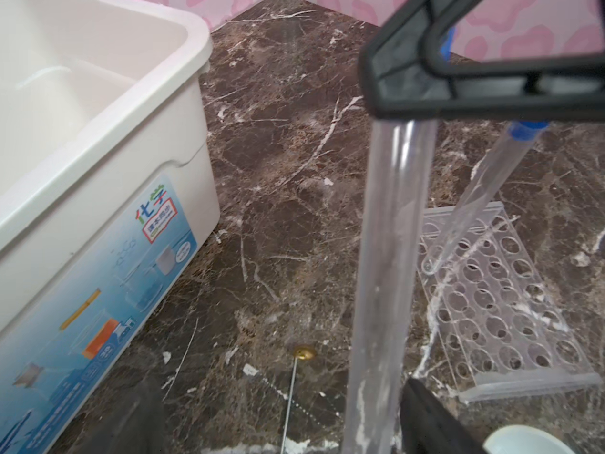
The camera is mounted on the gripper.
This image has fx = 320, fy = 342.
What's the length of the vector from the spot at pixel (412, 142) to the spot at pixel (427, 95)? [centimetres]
1.0 centimetres
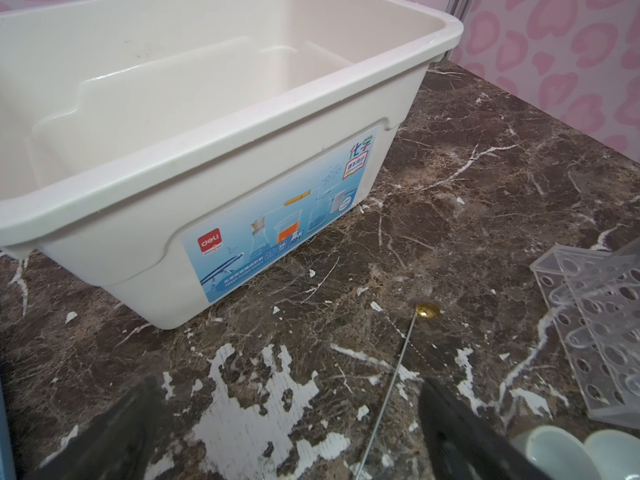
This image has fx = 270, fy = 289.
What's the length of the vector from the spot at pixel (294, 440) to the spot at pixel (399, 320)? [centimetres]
13.1 centimetres
